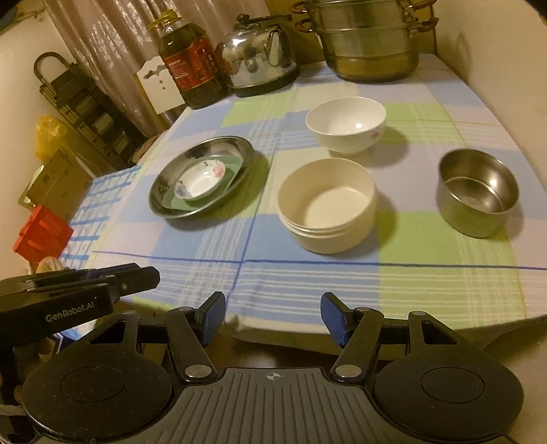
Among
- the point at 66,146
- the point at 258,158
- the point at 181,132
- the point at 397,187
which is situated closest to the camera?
the point at 397,187

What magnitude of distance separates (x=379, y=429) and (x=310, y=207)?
31.7 centimetres

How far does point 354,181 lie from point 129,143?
8.318 ft

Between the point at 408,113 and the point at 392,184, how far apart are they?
211 mm

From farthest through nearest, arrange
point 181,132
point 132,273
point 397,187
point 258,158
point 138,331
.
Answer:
1. point 181,132
2. point 258,158
3. point 397,187
4. point 132,273
5. point 138,331

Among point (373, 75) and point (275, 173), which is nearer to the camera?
point (275, 173)

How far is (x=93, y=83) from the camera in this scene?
1.66 meters

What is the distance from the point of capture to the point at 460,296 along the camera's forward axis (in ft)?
0.68

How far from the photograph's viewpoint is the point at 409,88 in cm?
45.5

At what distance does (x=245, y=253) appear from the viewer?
0.34m

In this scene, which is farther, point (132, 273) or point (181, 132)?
point (181, 132)

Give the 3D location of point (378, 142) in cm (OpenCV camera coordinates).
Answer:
(17.7, -15.4, 37.9)

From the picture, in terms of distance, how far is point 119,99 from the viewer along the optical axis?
5.999 ft

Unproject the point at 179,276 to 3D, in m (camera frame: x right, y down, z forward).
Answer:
(-0.136, 0.059, 0.355)

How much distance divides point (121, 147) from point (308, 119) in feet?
7.82

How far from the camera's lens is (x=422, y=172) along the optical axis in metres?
0.32

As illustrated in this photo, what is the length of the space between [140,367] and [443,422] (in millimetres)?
73

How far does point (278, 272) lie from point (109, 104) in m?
2.57

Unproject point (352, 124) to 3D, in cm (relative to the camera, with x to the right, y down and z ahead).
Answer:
(13.5, -18.6, 38.2)

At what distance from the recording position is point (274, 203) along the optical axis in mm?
378

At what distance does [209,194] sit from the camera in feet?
1.40

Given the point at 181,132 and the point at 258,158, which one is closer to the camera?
the point at 258,158

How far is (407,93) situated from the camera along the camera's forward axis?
0.45 metres
